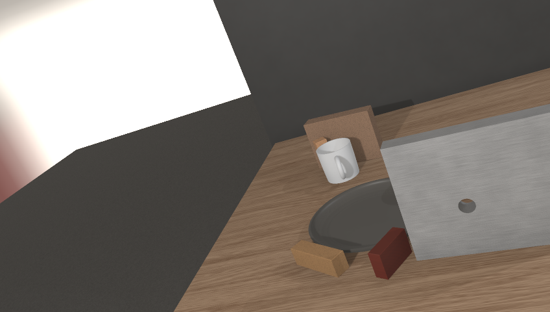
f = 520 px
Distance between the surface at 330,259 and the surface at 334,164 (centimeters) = 32.3
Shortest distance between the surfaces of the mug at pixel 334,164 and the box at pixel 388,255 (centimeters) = 27.5
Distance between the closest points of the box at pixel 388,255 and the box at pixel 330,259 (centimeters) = 5.6
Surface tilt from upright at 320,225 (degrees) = 70
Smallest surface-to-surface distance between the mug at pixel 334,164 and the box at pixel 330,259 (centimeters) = 22.1
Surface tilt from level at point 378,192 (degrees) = 15
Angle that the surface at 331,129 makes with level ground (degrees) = 90
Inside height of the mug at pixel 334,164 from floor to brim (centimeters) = 6.7
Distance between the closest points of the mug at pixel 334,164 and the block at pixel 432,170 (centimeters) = 29.2
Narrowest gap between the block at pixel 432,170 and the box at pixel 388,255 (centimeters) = 0.8
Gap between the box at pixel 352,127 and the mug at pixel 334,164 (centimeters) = 1.8
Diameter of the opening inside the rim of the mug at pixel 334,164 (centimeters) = 7.0
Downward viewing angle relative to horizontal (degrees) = 18
